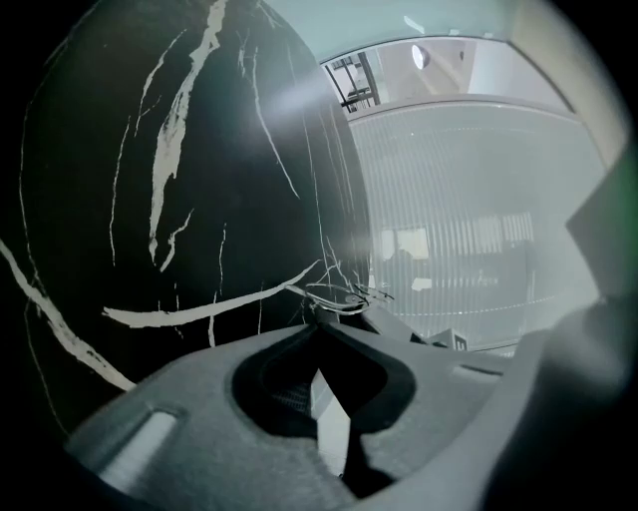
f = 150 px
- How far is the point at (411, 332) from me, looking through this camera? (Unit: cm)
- 13.6 centimetres or so.
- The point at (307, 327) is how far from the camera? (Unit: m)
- The depth is 0.100 metres.
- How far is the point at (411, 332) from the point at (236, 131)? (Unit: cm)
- Approximately 24.3 centimetres.
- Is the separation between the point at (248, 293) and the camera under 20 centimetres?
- yes
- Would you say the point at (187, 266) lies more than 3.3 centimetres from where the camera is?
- yes
